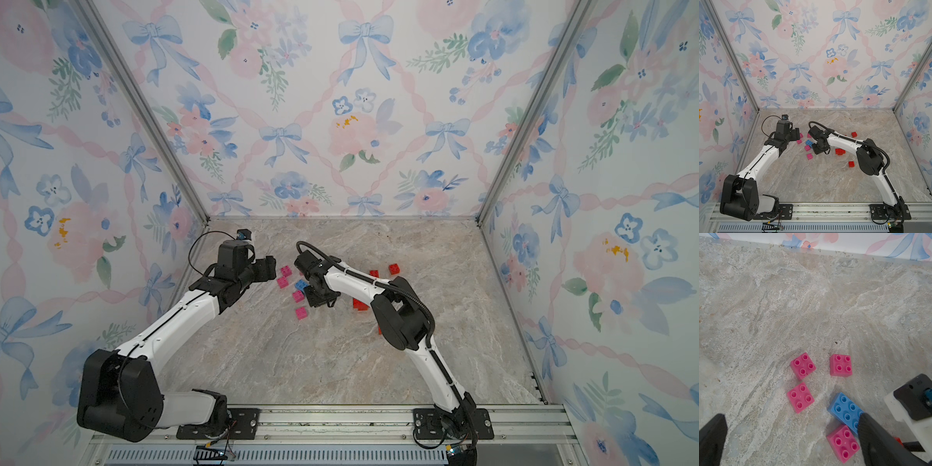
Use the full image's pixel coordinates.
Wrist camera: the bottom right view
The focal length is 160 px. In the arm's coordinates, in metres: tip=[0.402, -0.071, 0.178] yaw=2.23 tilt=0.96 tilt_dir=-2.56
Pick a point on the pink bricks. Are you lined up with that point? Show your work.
Pink bricks: pixel (799, 397)
Going straight down, the gripper lands at: (781, 419)
Error right in the picture ≈ 0.027 m
Error up in the picture ≈ 0.027 m
Picture right, in the arm's axes = (cos(yaw), sin(yaw)) = (cos(2.23), sin(2.23)) = (-0.612, 0.790)
Picture up, in the arm's axes = (-sin(yaw), cos(yaw)) = (-0.790, -0.612)
Move = error right × picture right + error up × picture up = 0.027 × (-0.612, 0.790) + 0.027 × (-0.790, -0.612) = (-0.038, 0.005) m
New position = tip + move = (0.402, -0.071) + (-0.038, 0.005) = (0.364, -0.066) m
Distance to move = √((-0.038)² + 0.005²) = 0.038 m
Lined up (within 0.02 m)? 0.038 ≥ 0.02, so no
